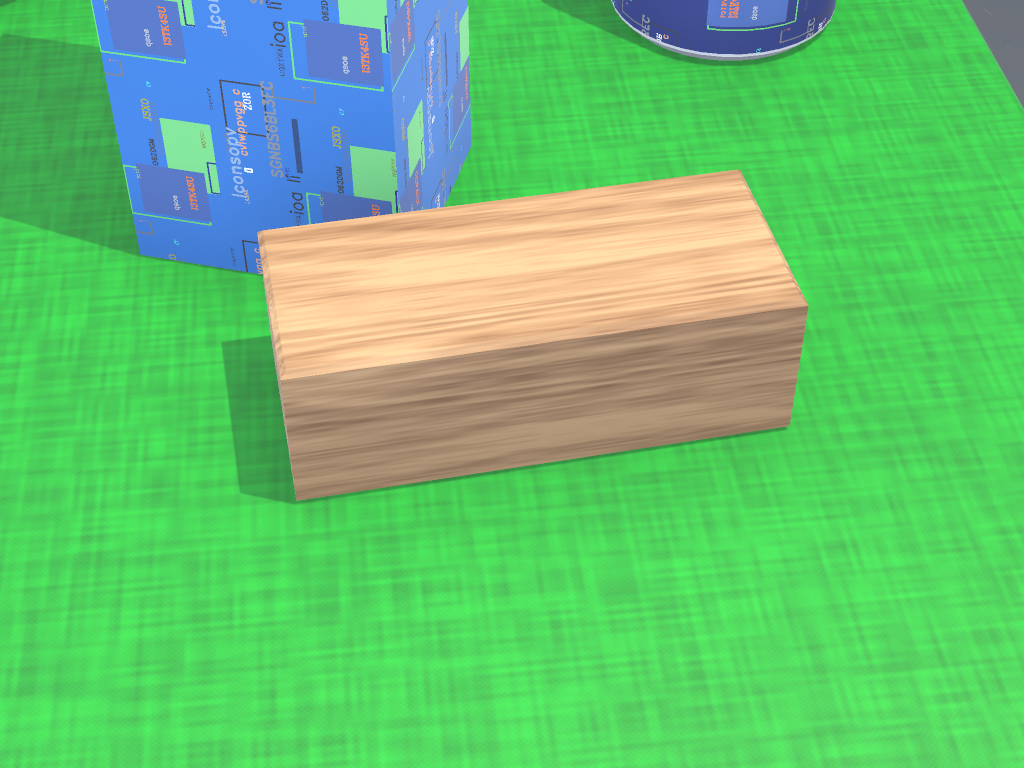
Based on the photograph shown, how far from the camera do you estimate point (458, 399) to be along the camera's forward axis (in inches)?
15.45

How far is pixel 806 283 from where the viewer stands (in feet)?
1.521

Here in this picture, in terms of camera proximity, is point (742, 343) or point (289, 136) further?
point (289, 136)

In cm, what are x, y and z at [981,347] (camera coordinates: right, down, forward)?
(12.3, -1.0, 44.5)

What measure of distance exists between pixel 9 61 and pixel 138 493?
19.9 cm

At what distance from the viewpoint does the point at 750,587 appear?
38.7 centimetres

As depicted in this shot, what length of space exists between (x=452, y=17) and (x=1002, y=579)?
205 mm

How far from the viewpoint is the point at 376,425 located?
0.393m

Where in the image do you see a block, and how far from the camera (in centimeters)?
(529, 331), 38.6 centimeters

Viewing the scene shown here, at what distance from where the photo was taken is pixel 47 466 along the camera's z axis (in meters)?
0.415

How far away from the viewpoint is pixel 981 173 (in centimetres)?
49.9

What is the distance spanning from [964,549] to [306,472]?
0.154m

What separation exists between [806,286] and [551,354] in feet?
0.343

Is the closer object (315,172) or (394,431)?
(394,431)

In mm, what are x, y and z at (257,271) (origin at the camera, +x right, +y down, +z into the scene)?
(-69, -31, 465)

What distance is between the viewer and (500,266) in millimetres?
403

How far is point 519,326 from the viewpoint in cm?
38.8

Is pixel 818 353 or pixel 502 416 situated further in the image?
pixel 818 353
